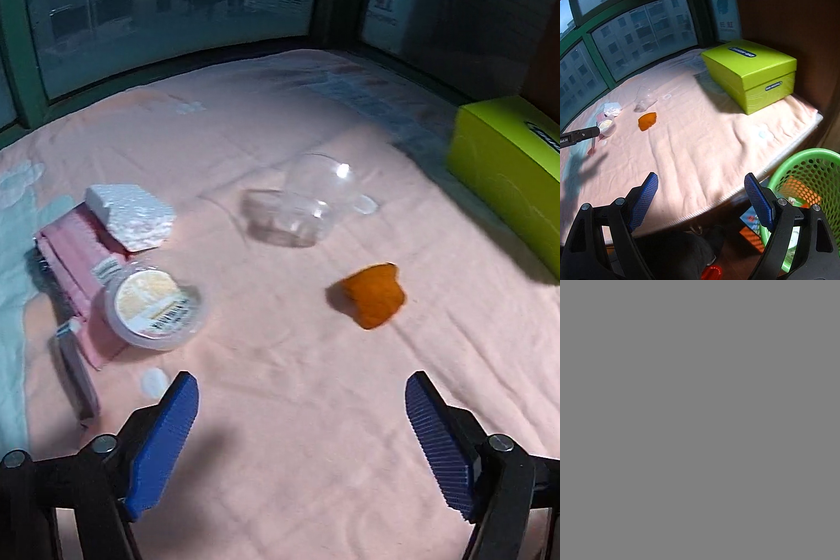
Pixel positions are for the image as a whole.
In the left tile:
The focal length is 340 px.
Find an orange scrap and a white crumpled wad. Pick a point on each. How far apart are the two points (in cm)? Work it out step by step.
Orange scrap: at (375, 297), depth ≈ 22.7 cm
White crumpled wad: at (133, 215), depth ≈ 21.2 cm
Gap across the image ≈ 17.7 cm
Depth gap = 22.7 - 21.2 = 1.5 cm
Straight-line distance = √(gap across the image² + depth gap²) = √(17.7² + 1.5²) = 17.8 cm
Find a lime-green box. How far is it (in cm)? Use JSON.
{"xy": [543, 184], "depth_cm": 25.1}
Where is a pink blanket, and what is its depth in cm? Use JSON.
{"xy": [328, 493], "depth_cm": 16.7}
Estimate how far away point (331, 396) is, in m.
0.201
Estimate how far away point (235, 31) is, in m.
0.508
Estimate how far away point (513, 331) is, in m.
0.239
